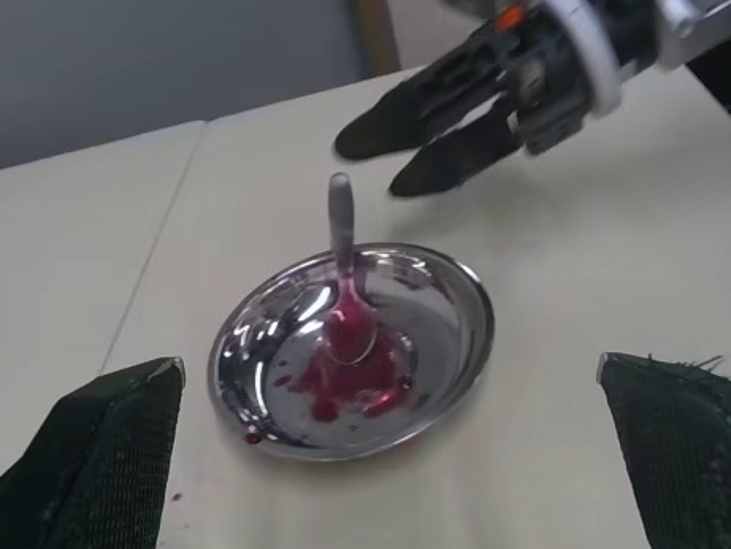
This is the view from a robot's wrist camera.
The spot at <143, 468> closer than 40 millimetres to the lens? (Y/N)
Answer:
N.
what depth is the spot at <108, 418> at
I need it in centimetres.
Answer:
Estimated at 7.1 centimetres.
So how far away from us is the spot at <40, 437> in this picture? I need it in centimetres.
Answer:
I'd say 6.7 centimetres.
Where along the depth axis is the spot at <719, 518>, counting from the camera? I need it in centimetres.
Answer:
It's 7.1 centimetres away.
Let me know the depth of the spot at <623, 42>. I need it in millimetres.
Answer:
It's about 286 millimetres away.
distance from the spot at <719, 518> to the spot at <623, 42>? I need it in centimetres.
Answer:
It's about 26.1 centimetres.
